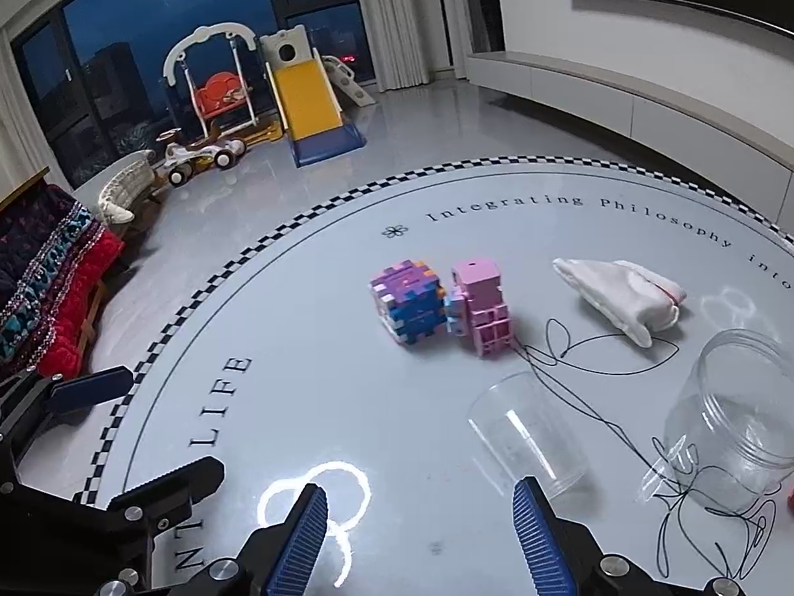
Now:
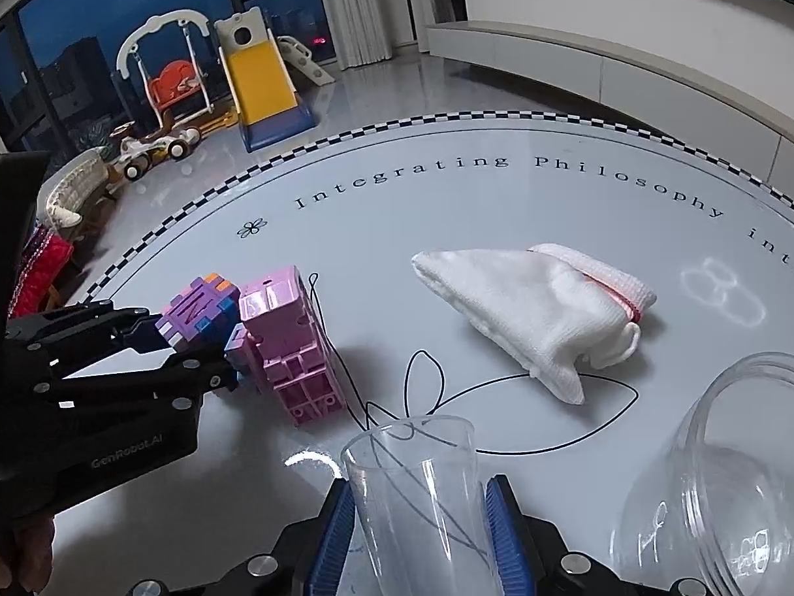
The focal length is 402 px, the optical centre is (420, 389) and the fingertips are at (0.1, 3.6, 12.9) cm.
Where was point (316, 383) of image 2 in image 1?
[501, 328]
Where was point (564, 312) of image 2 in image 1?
[639, 297]
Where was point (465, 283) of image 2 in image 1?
[587, 277]
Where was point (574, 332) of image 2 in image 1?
[646, 307]
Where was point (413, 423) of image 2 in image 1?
[555, 357]
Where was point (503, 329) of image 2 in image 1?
[608, 304]
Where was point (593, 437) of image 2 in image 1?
[655, 369]
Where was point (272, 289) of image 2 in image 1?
[481, 268]
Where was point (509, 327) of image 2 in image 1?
[611, 302]
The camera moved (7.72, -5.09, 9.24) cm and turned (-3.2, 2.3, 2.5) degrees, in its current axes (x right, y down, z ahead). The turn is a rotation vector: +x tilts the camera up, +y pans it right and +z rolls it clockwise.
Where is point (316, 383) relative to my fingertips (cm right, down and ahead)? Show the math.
Match in image 1: (501, 328)
Lens distortion: small
With the camera's turn undone = (501, 328) rotated by (3.2, -2.3, -2.5) degrees = (482, 302)
Parallax in x = 482 − 316 = 166 px
Pixels from centre = 482 − 420 = 62 px
Depth = (focal length × move right − pixels from centre × move ahead) / parallax = (402 × 7.72 − 62 × 9.24) / 166 = (3103.44 − 572.88) / 166 = 2530.56 / 166 = 15.2 cm
Right of the camera ≈ -4.1 cm
Down from the camera ≈ -0.2 cm
From the fingertips = (right, down, depth) − fingertips = (-4.1, -0.2, 15.2) − (0.1, 3.6, 12.9) = (-4.2, -3.8, 2.3) cm
If I closed now, would that point be between the fingertips? no
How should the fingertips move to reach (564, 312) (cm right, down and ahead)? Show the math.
Match in image 1: (639, 297)
Lens distortion: too large to triangulate
Depth ≈ 13.5 cm
Right of the camera ≈ 5.1 cm
Down from the camera ≈ -2.7 cm
From the fingertips = (right, down, depth) − fingertips = (5.1, -2.7, 13.5) − (0.1, 3.6, 12.9) = (5.0, -6.3, 0.6) cm
If I closed now, would that point be between the fingertips? no
